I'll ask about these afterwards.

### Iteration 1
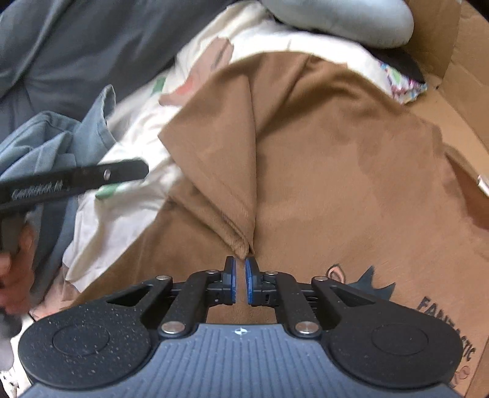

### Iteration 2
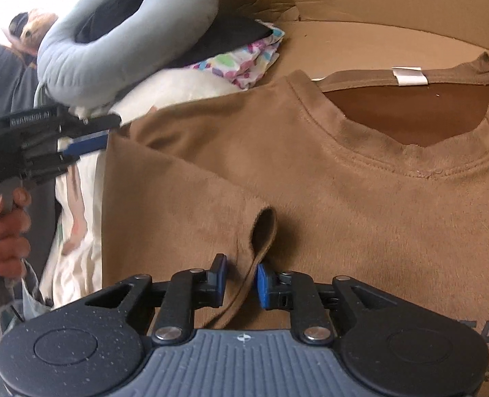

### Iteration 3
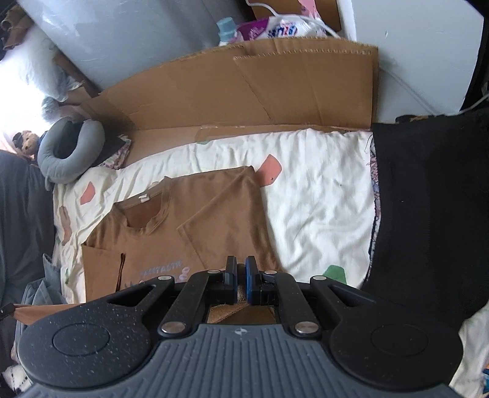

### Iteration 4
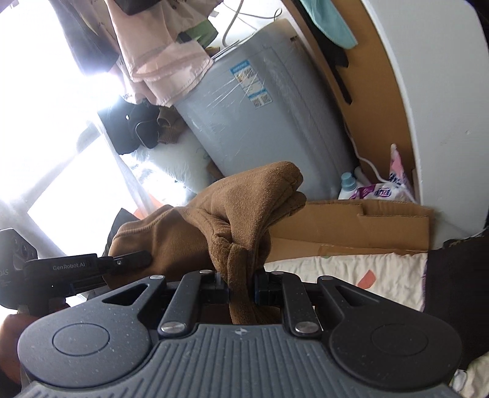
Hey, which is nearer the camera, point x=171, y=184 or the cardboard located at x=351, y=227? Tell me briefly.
The cardboard located at x=351, y=227 is the nearer one.

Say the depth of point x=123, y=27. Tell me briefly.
Estimated at 40 centimetres.

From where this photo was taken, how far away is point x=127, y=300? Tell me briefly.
Somewhere near 7 centimetres.

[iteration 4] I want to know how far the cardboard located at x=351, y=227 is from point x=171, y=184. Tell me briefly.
Approximately 82 centimetres.

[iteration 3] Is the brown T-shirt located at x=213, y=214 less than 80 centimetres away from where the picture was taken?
Yes

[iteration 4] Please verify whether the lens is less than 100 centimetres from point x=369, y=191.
Yes

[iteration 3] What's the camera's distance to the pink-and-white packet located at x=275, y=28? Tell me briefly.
The pink-and-white packet located at x=275, y=28 sits about 34 centimetres away.

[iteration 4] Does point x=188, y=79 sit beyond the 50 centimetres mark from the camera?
Yes

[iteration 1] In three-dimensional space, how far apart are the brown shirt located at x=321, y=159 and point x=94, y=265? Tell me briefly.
29 centimetres

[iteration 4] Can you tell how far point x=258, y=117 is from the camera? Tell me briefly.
Somewhere near 71 centimetres.

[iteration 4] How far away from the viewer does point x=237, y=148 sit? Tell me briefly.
About 87 centimetres from the camera.

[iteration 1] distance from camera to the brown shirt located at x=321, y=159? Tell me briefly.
Around 21 centimetres.

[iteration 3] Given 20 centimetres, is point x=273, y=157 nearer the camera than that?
No

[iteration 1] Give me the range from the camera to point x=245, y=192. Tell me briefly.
The depth is 21 centimetres.

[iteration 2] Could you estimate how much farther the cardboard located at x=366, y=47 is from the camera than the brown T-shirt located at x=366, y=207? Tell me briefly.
That's about 10 centimetres.

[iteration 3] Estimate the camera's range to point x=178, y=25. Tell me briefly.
Looks like 38 centimetres.

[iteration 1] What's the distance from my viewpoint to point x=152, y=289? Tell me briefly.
Estimated at 8 centimetres.

